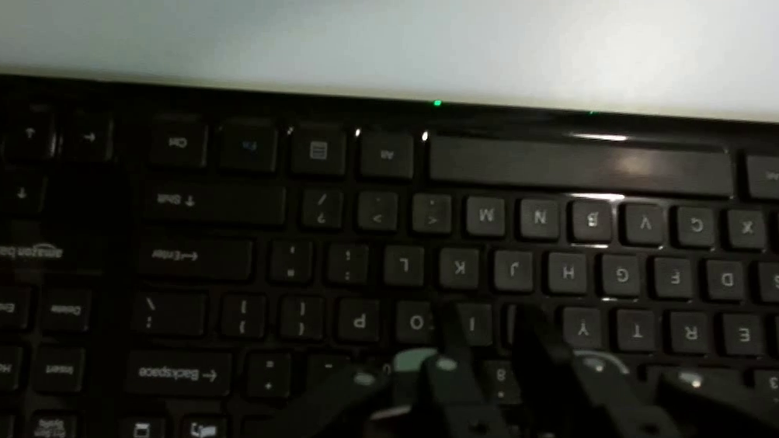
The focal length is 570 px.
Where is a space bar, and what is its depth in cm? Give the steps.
Location: (601, 168)
Edges: (430, 159), (732, 174)
Apparent size = √((732 − 430)² + (174 − 159)²) = 302 px
Real size ≈ 11.0 cm
Depth = focal length × real size ÷ apparent size = 570 × 11.0 ÷ 302 = 20.8 cm
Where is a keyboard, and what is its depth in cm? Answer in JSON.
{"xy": [162, 247], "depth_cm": 18.8}
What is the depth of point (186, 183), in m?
0.19
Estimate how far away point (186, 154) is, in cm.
19.3
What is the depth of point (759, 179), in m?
0.21
